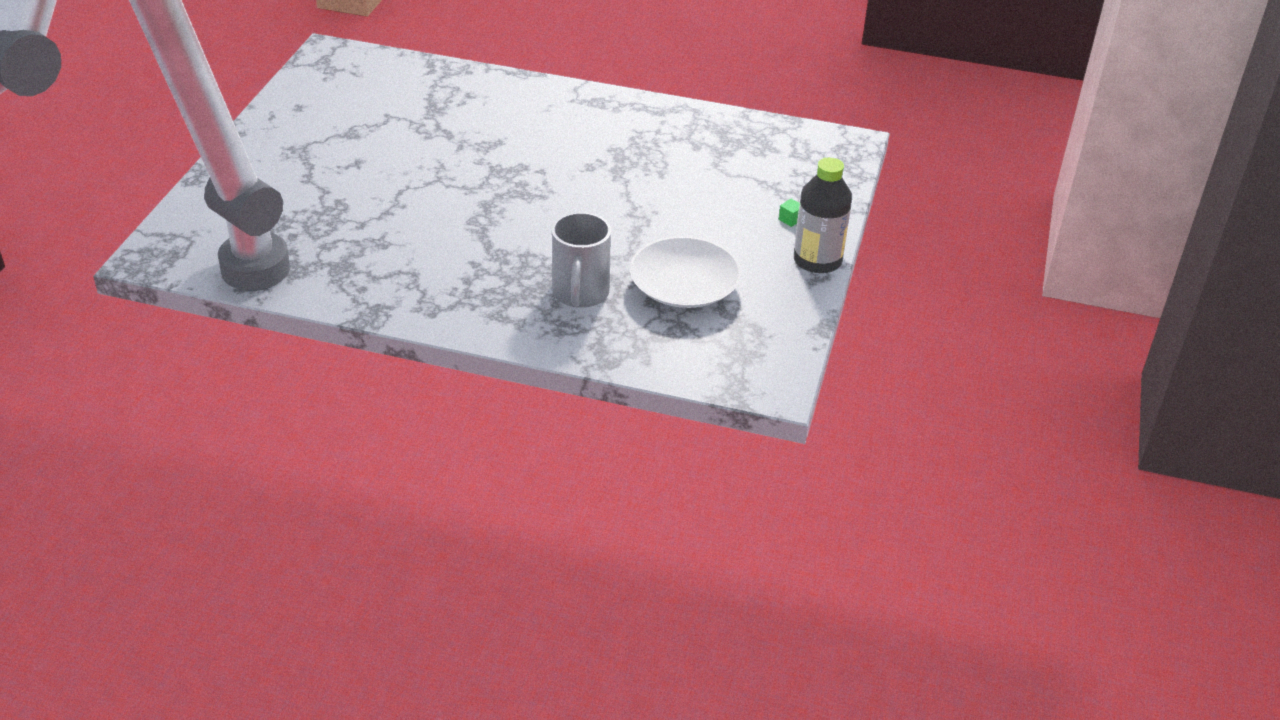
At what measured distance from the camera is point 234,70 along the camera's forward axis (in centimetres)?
376.3

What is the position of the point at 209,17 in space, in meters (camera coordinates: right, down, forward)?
(-1.138, -0.906, 3.960)

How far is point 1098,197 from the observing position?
2990 mm

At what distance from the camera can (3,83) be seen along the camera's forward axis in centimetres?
135.3

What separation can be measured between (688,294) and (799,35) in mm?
2415

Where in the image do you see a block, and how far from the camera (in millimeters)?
[789, 212], 1840 millimeters

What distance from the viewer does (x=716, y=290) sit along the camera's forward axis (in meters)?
1.742

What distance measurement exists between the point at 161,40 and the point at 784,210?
75.8cm

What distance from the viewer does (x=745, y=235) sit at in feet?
6.018

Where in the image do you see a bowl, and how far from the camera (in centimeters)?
(685, 271), 177.0 centimeters

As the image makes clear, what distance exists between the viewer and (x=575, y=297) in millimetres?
1663

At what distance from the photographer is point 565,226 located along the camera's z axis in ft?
5.624

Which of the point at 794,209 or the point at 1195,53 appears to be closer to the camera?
the point at 794,209

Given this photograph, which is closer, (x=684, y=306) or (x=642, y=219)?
(x=684, y=306)

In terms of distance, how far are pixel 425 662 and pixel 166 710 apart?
0.404 metres

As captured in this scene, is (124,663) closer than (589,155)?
No

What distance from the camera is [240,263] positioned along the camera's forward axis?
67.09 inches

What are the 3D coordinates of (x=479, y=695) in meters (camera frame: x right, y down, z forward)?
(-0.254, 0.531, 2.369)

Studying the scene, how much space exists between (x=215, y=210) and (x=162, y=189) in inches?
71.13
